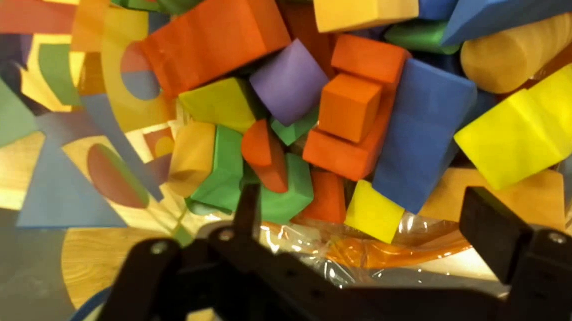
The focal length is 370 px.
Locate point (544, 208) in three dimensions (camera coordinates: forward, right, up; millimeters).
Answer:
(190, 136, -25)

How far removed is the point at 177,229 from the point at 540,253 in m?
0.160

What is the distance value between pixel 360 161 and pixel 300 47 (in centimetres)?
7.0

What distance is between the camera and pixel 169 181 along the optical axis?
227 mm

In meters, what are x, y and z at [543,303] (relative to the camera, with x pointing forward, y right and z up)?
(0.080, 0.057, -0.032)

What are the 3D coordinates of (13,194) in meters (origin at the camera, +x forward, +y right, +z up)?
(0.135, -0.098, -0.012)

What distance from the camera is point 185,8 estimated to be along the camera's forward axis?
0.207 meters

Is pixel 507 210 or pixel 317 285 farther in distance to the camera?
pixel 507 210

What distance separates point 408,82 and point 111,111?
0.532ft

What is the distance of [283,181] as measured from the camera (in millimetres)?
240

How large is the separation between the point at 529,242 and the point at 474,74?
0.119 meters

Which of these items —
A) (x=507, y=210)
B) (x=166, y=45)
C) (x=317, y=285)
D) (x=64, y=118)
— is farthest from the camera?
(x=166, y=45)

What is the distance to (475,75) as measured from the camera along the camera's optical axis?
207mm

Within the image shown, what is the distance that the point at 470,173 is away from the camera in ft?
0.737

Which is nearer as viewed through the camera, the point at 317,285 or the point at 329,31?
the point at 317,285

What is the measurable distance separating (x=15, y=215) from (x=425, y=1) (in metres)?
0.204

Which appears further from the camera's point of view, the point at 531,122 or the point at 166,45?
the point at 166,45

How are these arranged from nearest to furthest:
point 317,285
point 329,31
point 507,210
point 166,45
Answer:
point 317,285
point 507,210
point 329,31
point 166,45

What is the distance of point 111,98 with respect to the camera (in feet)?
0.675

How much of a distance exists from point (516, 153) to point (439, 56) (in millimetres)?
72

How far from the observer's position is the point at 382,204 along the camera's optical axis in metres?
0.257

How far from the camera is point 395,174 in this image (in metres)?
0.235

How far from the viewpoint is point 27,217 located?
5.33 inches
